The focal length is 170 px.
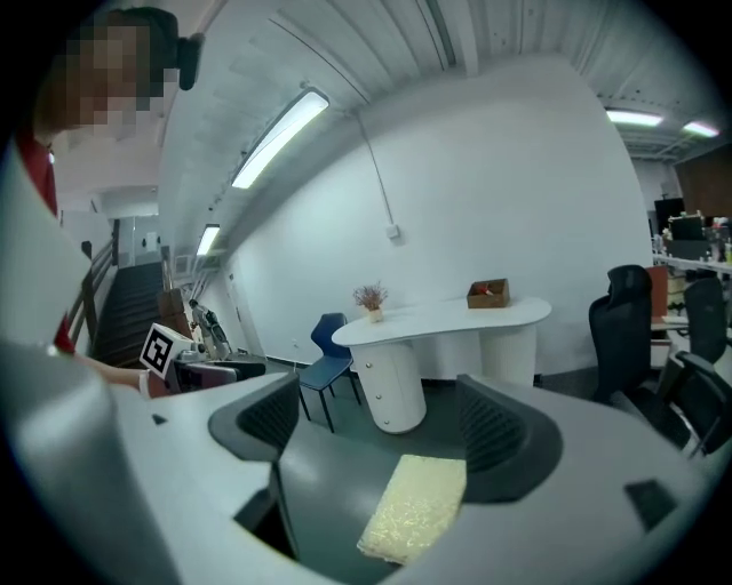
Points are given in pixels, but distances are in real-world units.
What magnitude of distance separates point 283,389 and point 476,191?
1427mm

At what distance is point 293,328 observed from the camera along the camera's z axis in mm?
2193

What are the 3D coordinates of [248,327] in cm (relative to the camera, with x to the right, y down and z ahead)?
(-241.2, 70.4, 294.4)

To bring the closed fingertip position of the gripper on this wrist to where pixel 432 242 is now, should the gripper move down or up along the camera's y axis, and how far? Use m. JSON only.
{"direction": "up", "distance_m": 0.416}

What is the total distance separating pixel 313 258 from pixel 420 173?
4.287 ft

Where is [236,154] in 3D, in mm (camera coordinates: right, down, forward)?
(-1462, -1481, 1284)

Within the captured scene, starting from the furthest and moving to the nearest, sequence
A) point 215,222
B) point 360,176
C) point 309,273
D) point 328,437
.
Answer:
point 215,222
point 309,273
point 360,176
point 328,437

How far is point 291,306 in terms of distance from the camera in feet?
6.961

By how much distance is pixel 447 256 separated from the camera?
118.5 centimetres

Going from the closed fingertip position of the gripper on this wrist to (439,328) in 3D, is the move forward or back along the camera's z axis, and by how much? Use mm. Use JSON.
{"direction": "forward", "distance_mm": 653}

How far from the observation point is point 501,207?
37.32 inches

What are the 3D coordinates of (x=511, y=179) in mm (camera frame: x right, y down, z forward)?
(965, -771, 870)

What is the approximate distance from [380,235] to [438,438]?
59.67 inches

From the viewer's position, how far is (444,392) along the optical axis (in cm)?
122.1

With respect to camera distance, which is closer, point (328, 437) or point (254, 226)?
point (328, 437)

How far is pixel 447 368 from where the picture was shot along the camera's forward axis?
1.240m

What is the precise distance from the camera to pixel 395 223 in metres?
1.321

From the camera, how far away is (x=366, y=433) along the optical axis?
39.68 inches

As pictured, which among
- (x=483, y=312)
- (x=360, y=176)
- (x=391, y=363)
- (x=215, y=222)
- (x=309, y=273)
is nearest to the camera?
(x=483, y=312)

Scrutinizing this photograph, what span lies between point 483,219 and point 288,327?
2482 millimetres

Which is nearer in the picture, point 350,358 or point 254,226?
point 350,358

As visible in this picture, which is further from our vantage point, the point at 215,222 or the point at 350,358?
the point at 215,222

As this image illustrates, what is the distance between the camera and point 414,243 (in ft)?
4.203

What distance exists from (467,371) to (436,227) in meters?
1.123

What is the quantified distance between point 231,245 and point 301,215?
2250mm

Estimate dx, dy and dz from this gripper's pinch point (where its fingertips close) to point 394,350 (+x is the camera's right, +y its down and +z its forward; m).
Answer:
(0.127, 0.262, 0.787)

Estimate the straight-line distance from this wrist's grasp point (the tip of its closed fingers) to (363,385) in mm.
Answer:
1039
